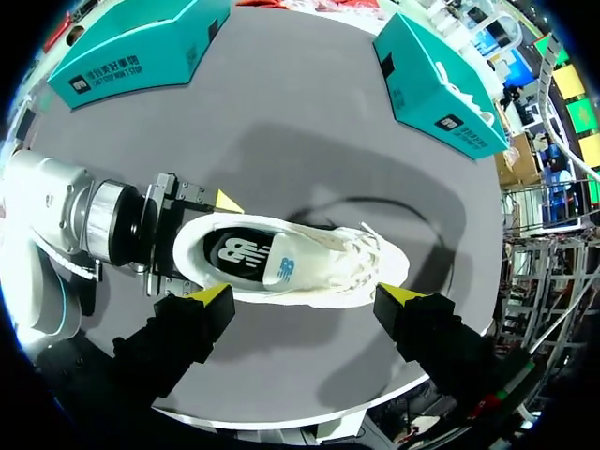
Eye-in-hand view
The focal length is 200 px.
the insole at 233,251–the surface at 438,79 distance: 40 centimetres.
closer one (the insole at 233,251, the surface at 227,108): The insole at 233,251.
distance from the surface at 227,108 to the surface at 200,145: 7 centimetres.
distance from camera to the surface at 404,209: 32 centimetres.
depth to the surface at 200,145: 24 centimetres.
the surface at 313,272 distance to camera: 18 centimetres.
